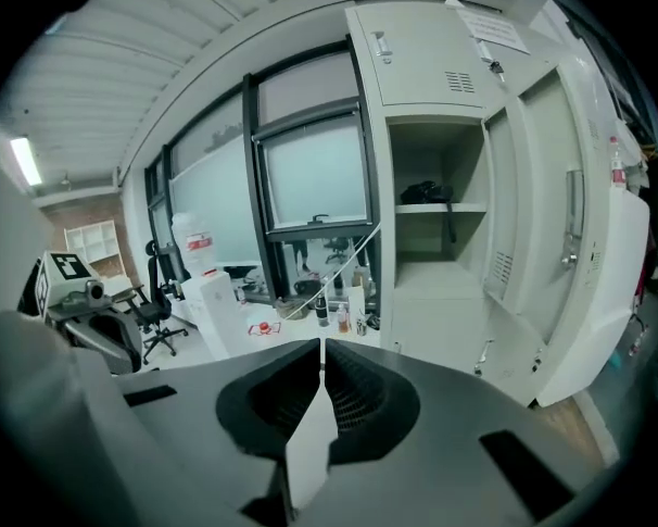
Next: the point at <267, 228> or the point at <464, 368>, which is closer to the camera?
The point at <464, 368>

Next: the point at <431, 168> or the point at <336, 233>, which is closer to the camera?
The point at <431, 168>

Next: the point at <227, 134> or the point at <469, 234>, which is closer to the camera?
The point at <469, 234>

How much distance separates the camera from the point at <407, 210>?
0.38 m

